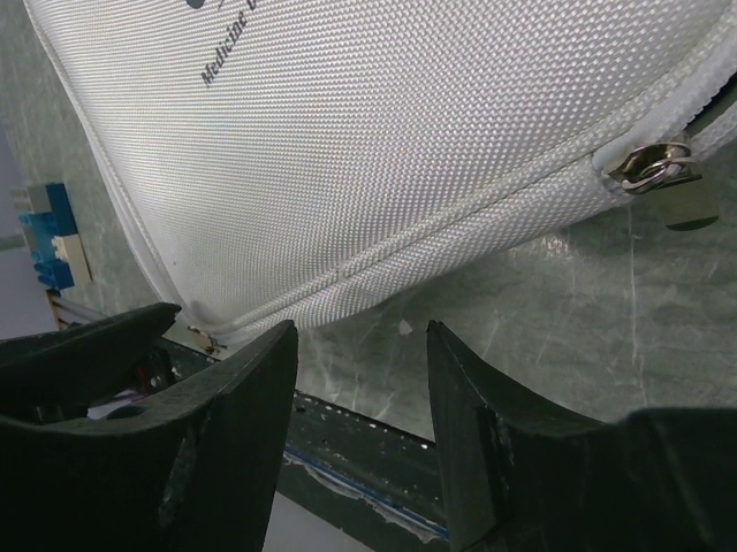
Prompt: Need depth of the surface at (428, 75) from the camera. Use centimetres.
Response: about 10.8 centimetres

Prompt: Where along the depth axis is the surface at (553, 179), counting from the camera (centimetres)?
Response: about 9.9 centimetres

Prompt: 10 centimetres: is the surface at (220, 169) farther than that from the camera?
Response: yes

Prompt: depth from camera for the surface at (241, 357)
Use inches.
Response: about 4.2 inches

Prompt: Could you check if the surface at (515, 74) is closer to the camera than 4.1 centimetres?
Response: no

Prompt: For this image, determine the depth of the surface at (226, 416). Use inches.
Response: about 3.2 inches

